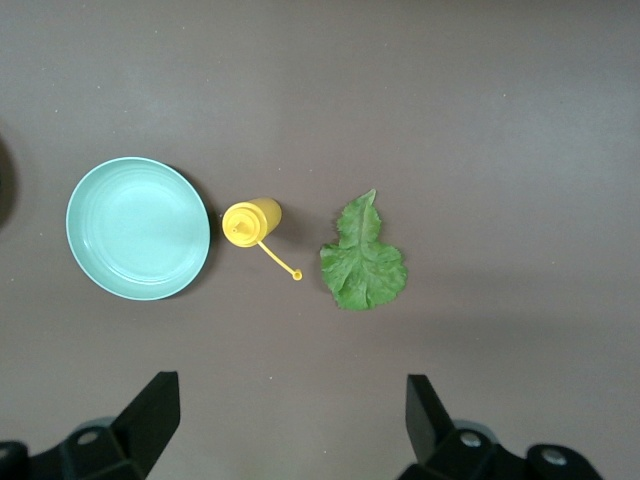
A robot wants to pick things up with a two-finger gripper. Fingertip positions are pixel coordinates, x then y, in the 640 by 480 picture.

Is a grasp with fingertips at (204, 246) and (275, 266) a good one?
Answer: No

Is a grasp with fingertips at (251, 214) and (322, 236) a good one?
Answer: No

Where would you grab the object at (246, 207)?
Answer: [[217, 230], [281, 219]]

